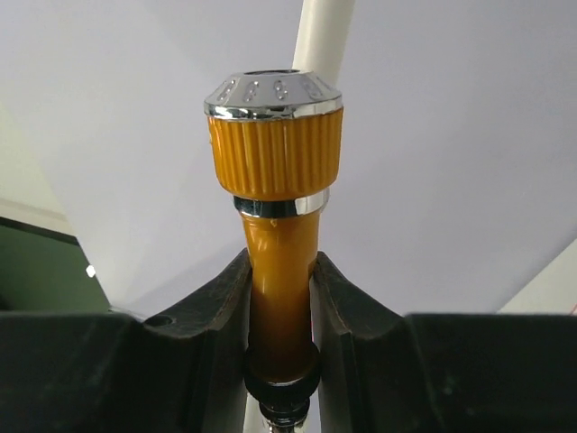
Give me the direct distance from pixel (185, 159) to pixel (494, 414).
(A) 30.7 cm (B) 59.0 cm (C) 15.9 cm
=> B
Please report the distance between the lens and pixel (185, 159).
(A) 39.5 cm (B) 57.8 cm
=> B
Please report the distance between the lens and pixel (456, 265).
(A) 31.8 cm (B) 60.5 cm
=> B
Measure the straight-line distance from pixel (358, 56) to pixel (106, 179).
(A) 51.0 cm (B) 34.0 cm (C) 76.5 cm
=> A
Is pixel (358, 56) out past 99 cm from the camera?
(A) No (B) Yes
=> A
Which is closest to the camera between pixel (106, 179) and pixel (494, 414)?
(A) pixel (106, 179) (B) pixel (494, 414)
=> B
